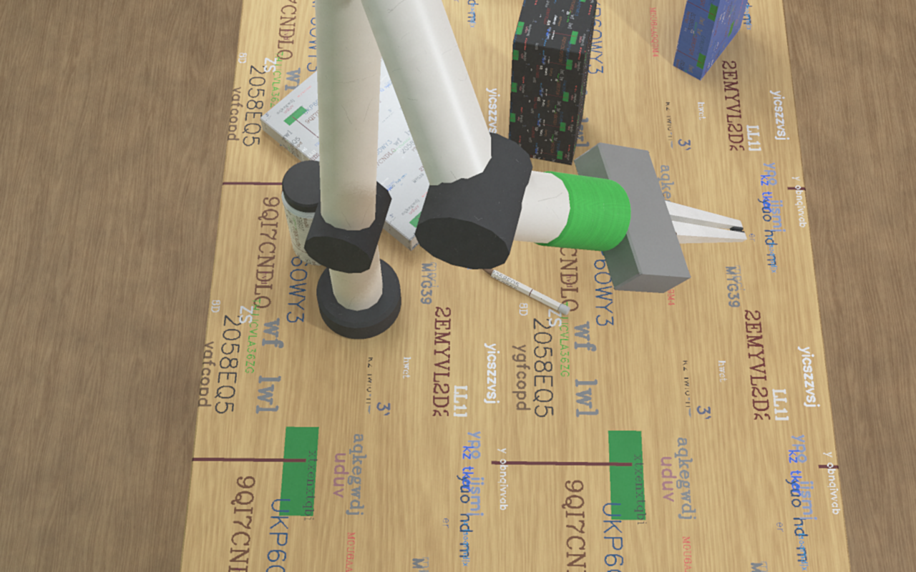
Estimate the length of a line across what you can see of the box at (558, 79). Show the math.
True span ≈ 7.9 cm
Edge pixels: (510, 73), (586, 83)
Apparent span = √((586 − 510)² + (83 − 73)²) = 77 px
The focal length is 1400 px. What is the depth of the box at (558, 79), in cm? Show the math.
Distance = focal length × true span ÷ apparent span = 1400 × 7.9 ÷ 77 = 143.6 cm
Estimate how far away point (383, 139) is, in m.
1.570
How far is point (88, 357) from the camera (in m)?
2.287
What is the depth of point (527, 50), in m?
1.414
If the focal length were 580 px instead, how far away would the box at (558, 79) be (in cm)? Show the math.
Distance = focal length × true span ÷ apparent span = 580 × 7.9 ÷ 77 = 59.5 cm
